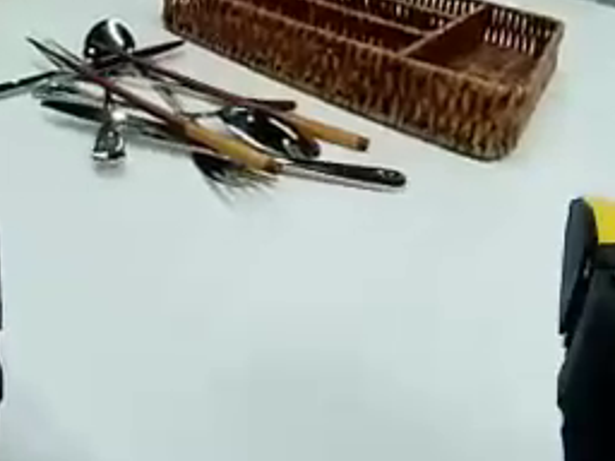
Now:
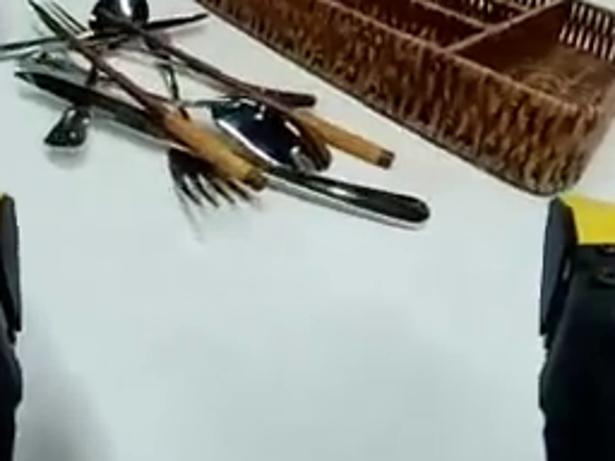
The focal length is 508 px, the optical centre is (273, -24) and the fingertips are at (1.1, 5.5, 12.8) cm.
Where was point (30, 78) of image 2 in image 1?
[54, 105]
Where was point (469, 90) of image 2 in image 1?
[420, 84]
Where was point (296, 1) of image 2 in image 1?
[266, 24]
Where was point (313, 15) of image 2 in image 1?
[281, 34]
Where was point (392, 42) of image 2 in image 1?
[353, 51]
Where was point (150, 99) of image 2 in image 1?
[167, 114]
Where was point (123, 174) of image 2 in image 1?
[158, 176]
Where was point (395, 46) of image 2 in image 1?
[355, 55]
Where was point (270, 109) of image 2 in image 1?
[262, 114]
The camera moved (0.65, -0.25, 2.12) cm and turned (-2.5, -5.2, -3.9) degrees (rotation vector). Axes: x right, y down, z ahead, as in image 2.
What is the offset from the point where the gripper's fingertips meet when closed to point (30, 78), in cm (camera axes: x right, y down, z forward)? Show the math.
Match in image 1: (54, 105)
Lens distortion: too large to triangulate
Estimated depth ~ 28.6 cm
Right of the camera ~ -15.2 cm
Down from the camera ~ 6.3 cm
Offset = (right, down, depth) - fingertips = (-15.2, 6.3, 28.6) - (1.1, 5.5, 12.8) = (-16.3, 0.8, 15.8) cm
Between the fingers? no
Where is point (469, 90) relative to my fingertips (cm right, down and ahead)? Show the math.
Match in image 1: (420, 84)
Lens distortion: too large to triangulate
Estimated depth ~ 28.8 cm
Right of the camera ~ 12.0 cm
Down from the camera ~ 6.9 cm
Offset = (right, down, depth) - fingertips = (12.0, 6.9, 28.8) - (1.1, 5.5, 12.8) = (10.9, 1.4, 16.0) cm
Between the fingers? no
